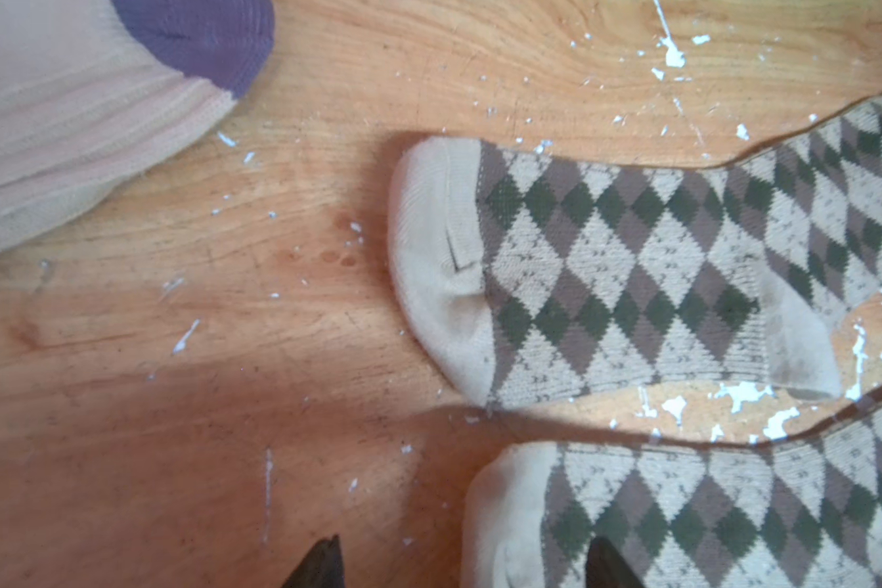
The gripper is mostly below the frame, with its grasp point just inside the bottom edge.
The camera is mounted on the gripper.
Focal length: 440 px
Input: Determine the lateral and vertical displacement of the end effector required to align it with the matching sock at (27, 62) in the gripper's own frame. Use a full sentence.
Output: The in-plane displacement between the gripper axis and the matching sock at (27, 62) amounts to 10.9 centimetres to the left and 9.0 centimetres up.
Input: how far till the fingertips are even with the matching sock at (27, 62)
Use a full sentence.
Output: Looking down the gripper's axis, the fingertips are behind the matching sock at (27, 62) by 6.4 centimetres.
